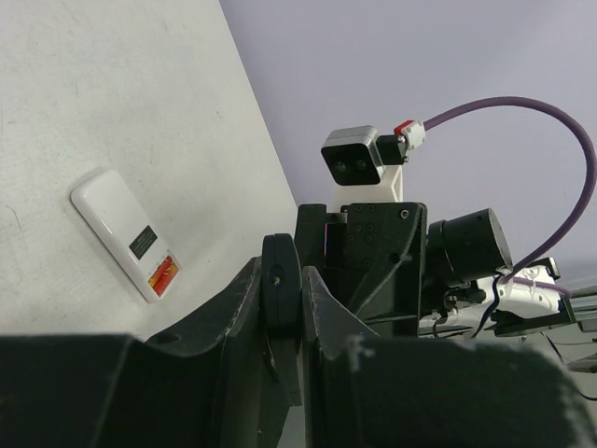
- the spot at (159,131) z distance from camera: 44 centimeters
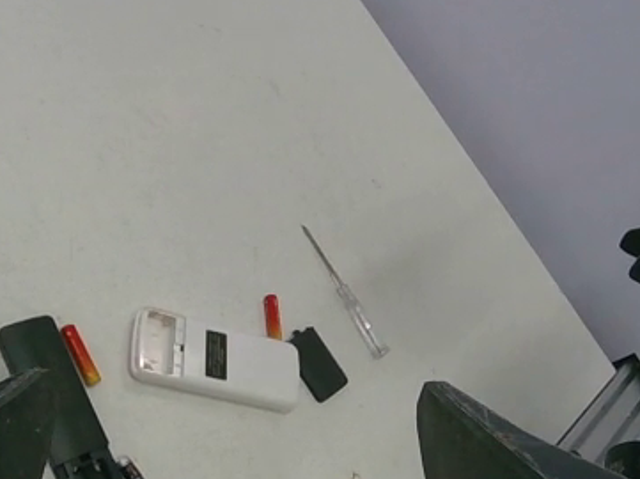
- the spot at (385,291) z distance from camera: 66 centimeters
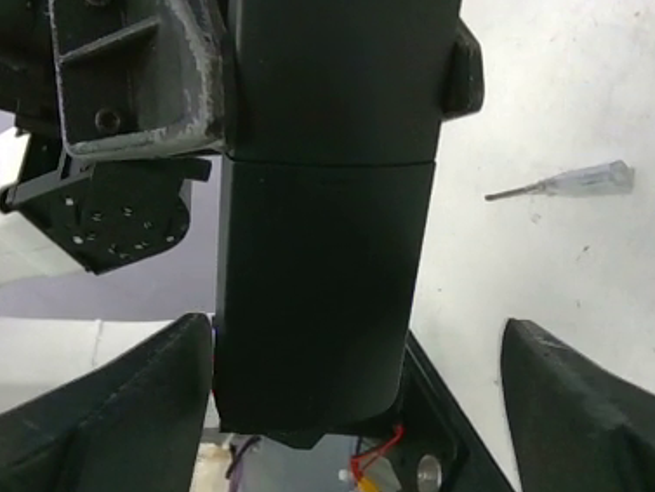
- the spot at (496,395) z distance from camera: 43 centimeters
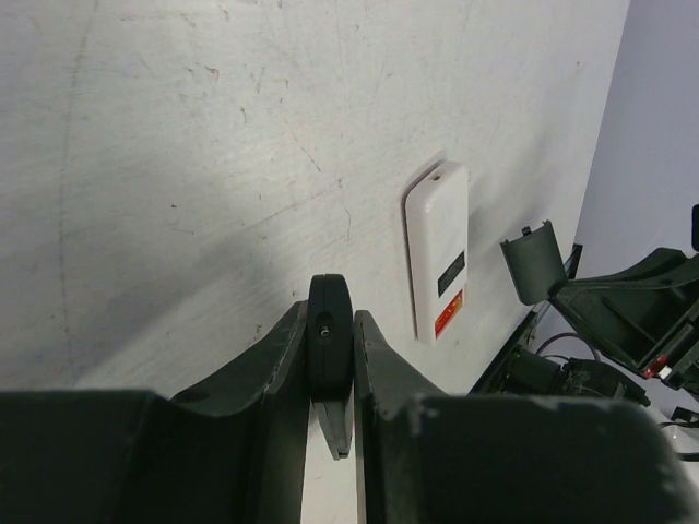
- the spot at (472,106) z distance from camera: 29 centimeters
